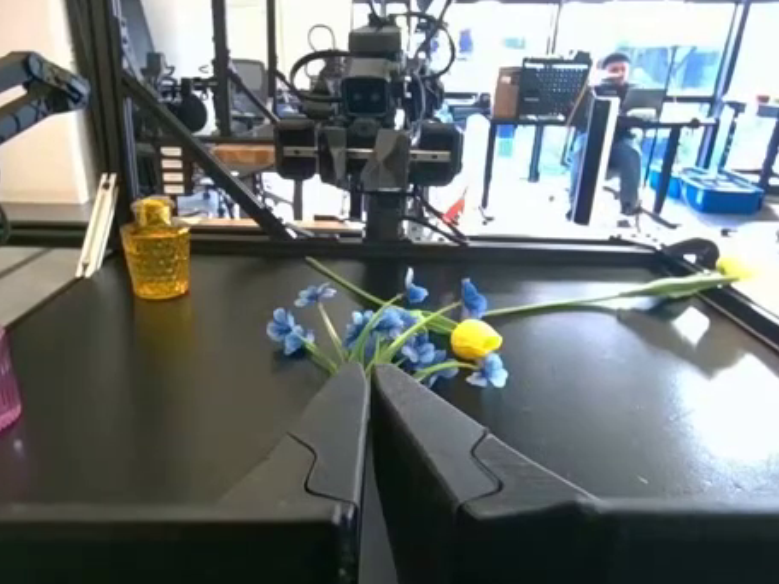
Were the bloom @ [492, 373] moved across to the gripper's other side, would it appear left of the gripper in the image?
Yes.
If a plan requires the bloom to be left of the gripper in the camera view, is that requirement met?
No.
